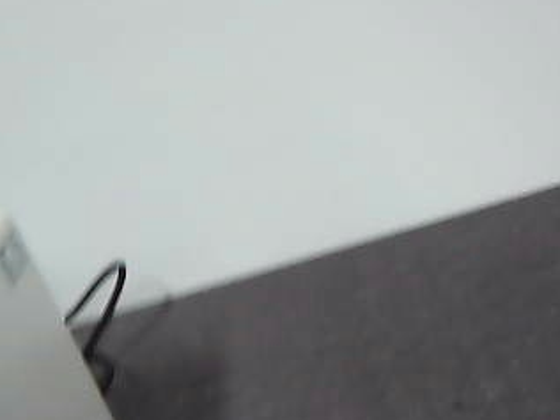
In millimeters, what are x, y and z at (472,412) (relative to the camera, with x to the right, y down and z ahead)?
(121, 127, 500)

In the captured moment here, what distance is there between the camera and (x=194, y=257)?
0.763 meters

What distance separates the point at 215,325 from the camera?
2.308 ft

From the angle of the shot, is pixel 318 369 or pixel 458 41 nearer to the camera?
pixel 318 369

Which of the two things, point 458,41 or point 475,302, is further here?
point 458,41

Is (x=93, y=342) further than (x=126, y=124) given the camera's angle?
No

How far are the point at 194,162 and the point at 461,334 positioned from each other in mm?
288

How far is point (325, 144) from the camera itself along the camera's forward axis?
28.77 inches

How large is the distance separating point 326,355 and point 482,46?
30.2cm

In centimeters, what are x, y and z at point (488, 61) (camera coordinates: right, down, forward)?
(17.8, -12.7, 71.5)

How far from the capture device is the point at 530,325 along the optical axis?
57.1 cm

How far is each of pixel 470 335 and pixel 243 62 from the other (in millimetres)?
299

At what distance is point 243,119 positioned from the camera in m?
0.717

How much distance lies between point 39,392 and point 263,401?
205 mm

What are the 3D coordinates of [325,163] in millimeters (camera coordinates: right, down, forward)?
(41, -42, 737)

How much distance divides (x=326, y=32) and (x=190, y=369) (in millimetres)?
305

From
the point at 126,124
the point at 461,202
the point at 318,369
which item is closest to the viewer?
the point at 318,369

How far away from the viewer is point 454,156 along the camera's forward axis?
74.5 cm

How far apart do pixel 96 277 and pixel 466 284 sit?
346mm

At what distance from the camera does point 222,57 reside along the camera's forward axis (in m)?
0.696

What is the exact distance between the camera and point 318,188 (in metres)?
0.746

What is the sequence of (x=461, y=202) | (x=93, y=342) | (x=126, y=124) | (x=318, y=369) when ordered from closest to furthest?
(x=318, y=369) < (x=93, y=342) < (x=126, y=124) < (x=461, y=202)

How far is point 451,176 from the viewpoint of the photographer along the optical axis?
751 mm
